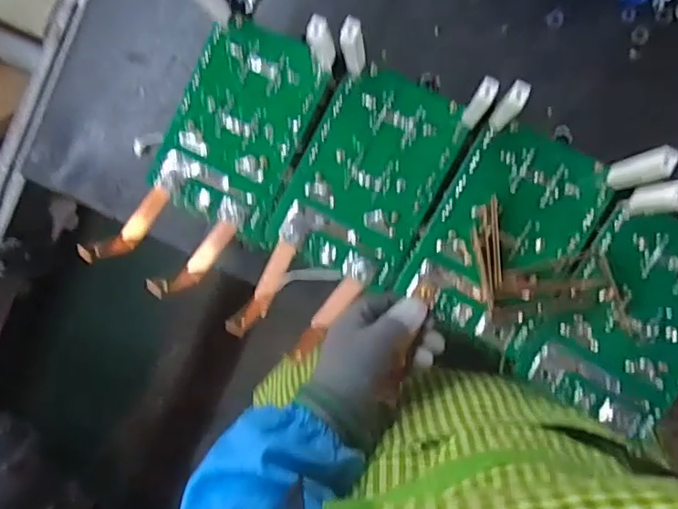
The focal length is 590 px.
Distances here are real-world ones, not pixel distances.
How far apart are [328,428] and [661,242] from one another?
0.959 feet

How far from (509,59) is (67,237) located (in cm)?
114.8

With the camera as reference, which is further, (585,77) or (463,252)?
(585,77)

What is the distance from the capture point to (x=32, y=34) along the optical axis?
673 mm

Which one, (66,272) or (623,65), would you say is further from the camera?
(66,272)

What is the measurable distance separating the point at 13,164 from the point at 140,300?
2.476 ft

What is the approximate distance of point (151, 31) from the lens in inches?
24.98

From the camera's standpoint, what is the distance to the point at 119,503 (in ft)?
4.37

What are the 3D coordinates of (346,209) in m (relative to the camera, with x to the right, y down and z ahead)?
(0.005, -0.038, 0.502)

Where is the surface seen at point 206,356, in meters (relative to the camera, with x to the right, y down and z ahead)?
(-0.313, 0.241, 1.382)

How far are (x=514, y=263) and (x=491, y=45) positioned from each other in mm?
250

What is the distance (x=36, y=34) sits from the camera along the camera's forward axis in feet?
2.20

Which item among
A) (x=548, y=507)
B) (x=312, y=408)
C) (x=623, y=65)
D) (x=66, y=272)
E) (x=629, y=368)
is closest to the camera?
(x=548, y=507)

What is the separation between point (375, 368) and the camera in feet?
1.49

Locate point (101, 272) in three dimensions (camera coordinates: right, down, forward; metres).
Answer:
(-0.566, 0.043, 1.375)

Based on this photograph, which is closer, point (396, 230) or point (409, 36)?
point (396, 230)

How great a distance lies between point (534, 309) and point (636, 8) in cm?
32.7

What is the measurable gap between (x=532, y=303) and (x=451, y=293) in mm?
63

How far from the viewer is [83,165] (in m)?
0.65

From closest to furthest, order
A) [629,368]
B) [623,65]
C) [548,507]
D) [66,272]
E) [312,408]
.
[548,507]
[312,408]
[629,368]
[623,65]
[66,272]

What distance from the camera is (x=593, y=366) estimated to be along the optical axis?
484 mm

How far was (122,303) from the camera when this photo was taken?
1384 millimetres

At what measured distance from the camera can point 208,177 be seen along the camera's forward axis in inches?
20.21
